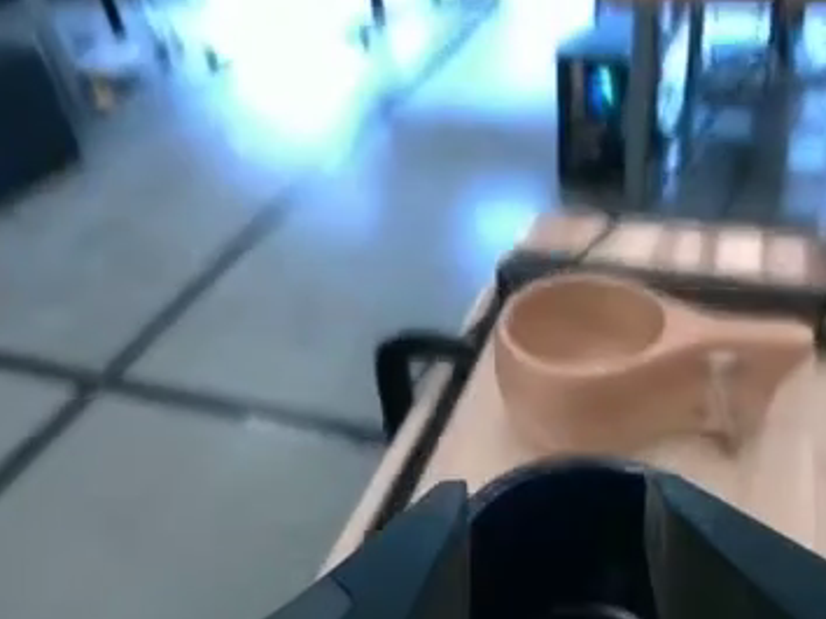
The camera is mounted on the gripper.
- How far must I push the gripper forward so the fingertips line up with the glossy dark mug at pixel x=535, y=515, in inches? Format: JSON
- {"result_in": 6.1}
